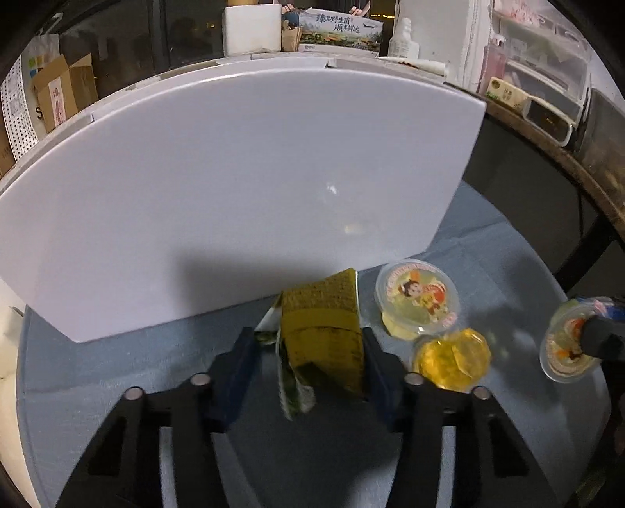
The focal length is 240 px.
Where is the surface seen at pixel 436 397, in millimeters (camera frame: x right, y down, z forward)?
(44, 43, 65)

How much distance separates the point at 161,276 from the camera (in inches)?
3.88

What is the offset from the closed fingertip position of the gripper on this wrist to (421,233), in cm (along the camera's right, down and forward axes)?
(7.6, -6.0, 1.7)

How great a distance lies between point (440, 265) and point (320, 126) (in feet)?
0.466

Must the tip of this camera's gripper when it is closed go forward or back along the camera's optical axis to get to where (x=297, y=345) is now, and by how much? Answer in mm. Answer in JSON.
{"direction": "back", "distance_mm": 33}

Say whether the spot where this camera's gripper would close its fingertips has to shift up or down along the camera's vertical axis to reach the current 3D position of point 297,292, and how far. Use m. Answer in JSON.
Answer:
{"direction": "up", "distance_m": 0.024}

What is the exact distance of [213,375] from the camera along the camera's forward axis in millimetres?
78

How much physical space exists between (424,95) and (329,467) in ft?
0.552

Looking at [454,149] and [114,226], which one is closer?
[114,226]

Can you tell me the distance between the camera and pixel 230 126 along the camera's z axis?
0.060 m

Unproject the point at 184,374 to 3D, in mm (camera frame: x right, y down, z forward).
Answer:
(-68, 57, 112)

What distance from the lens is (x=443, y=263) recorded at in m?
0.166

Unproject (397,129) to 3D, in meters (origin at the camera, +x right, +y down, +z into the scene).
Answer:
(0.035, -0.056, 0.079)

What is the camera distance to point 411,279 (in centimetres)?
12.0

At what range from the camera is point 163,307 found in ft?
0.382

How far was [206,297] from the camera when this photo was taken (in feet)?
0.408

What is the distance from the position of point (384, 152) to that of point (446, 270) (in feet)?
0.379

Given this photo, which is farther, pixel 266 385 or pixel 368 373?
pixel 266 385

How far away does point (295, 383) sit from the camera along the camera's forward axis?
0.101 m

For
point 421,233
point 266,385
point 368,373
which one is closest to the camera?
point 368,373

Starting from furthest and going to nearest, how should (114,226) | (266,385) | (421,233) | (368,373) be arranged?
1. (421,233)
2. (266,385)
3. (368,373)
4. (114,226)

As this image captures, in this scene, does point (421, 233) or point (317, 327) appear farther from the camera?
point (421, 233)

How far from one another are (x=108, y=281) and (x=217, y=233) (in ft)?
0.206

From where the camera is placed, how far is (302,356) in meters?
0.096

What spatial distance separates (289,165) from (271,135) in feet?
0.047

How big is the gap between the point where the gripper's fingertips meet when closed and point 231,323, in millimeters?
45

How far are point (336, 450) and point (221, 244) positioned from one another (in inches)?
4.37
